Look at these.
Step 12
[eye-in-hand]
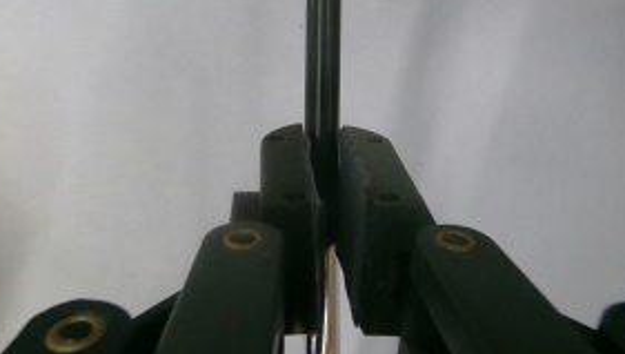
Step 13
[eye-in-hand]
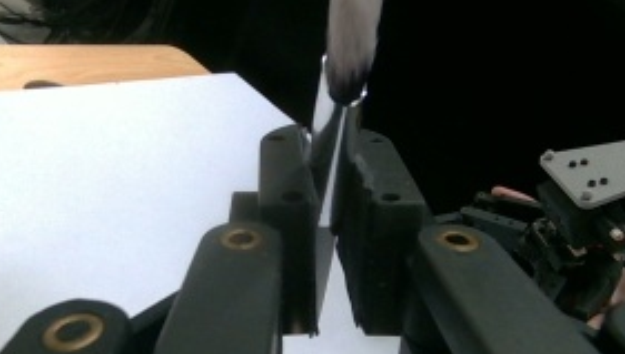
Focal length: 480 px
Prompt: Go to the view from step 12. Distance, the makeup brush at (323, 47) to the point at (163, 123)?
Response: Around 11.9cm, point to point.

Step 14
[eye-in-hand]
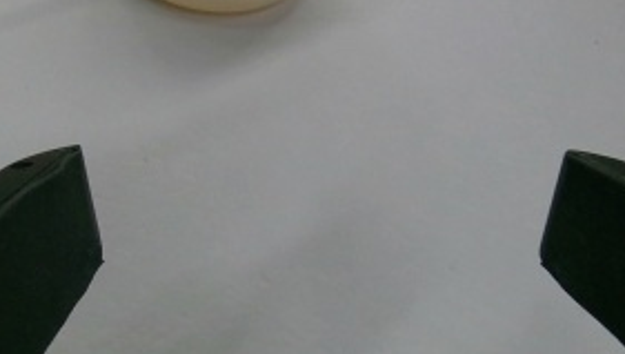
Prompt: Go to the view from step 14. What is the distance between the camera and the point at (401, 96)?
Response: Around 22.2cm.

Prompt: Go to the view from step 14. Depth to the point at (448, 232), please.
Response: Looks like 18.4cm.

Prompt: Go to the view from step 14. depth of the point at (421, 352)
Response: I'd say 15.5cm.

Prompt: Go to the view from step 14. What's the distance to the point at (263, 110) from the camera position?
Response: 20.2cm from the camera.

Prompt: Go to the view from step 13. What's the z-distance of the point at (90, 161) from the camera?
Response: Close to 36.4cm.

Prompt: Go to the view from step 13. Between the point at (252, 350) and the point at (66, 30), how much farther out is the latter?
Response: Roughly 181.0cm farther from the camera.

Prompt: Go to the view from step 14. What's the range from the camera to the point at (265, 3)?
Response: It's roughly 22.8cm from the lens.

